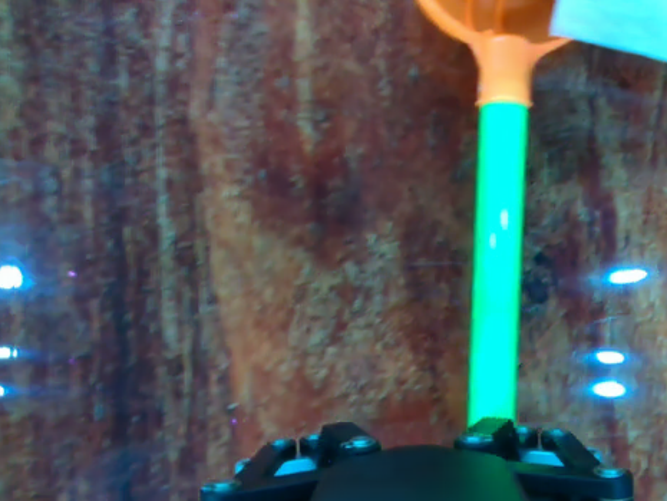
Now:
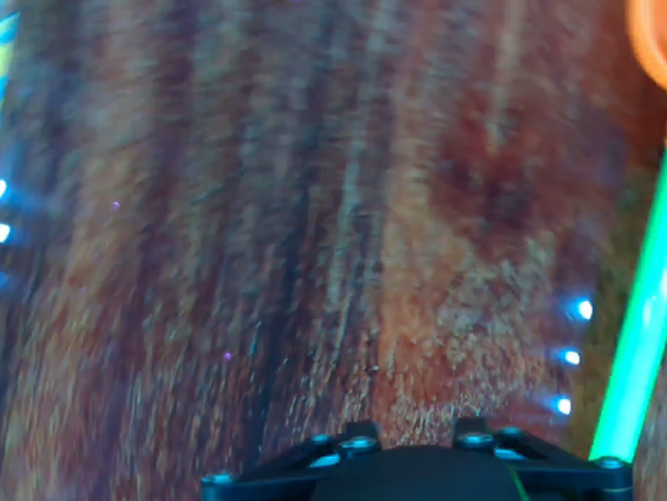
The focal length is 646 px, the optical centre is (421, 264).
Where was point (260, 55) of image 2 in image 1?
[42, 102]
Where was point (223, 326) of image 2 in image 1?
[63, 396]
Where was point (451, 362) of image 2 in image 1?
[313, 381]
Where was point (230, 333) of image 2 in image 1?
[72, 402]
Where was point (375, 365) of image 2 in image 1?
[231, 402]
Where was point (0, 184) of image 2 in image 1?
out of view
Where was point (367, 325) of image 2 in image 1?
[215, 362]
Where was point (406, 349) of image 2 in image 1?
[262, 378]
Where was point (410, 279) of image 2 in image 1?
[250, 303]
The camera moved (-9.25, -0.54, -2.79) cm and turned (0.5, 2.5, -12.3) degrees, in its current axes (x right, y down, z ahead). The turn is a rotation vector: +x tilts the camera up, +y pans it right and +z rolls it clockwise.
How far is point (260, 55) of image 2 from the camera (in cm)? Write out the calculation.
In image 1: (42, 102)
Lens distortion: small
Without the rotation = (42, 102) rotated by (-0.5, -2.5, 12.3) degrees = (49, 22)
Disparity in x = 49 - 260 = -211 px
Pixels from centre = 49 - 421 = -372 px
Depth = (focal length * move right - pixels from centre * move ahead) / disparity = (646 * (-9.25) - (-372) * (-2.79)) / (-211) = (-5975.5 - 1037.88) / (-211) = -7013.38 / (-211) = 33.2 cm
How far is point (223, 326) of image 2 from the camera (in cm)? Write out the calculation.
In image 1: (63, 396)
Lens distortion: small
Without the rotation = (63, 396) rotated by (-0.5, -2.5, 12.3) degrees = (4, 321)
Disparity in x = 4 - 223 = -219 px
Pixels from centre = 4 - 421 = -417 px
Depth = (focal length * move right - pixels from centre * move ahead) / disparity = (646 * (-9.25) - (-417) * (-2.79)) / (-219) = (-5975.5 - 1163.43) / (-219) = -7138.93 / (-219) = 32.6 cm
